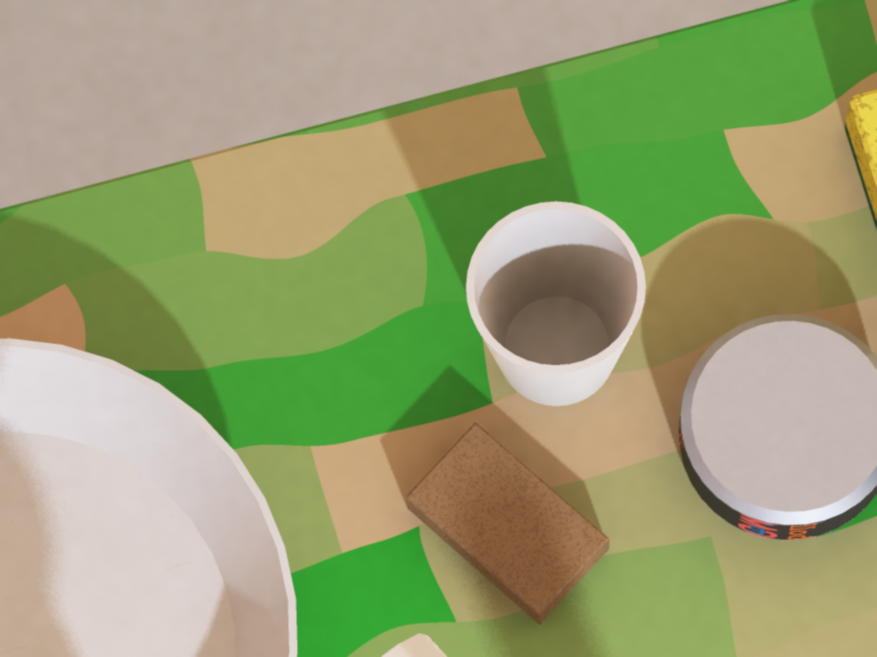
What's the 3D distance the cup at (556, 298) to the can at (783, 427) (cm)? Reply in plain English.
Straight-line distance, the cup at (556, 298) to the can at (783, 427): 11 cm.
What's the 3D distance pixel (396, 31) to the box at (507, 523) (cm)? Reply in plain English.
Straight-line distance, pixel (396, 31) to the box at (507, 523): 92 cm.
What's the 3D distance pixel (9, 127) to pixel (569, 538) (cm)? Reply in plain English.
Straight-line distance, pixel (9, 127) to pixel (569, 538): 95 cm.
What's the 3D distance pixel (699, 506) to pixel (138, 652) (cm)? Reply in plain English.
Straight-line distance, pixel (699, 506) to pixel (138, 652): 23 cm.
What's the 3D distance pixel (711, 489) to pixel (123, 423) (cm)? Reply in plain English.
Straight-line distance, pixel (711, 489) to pixel (123, 423): 23 cm.
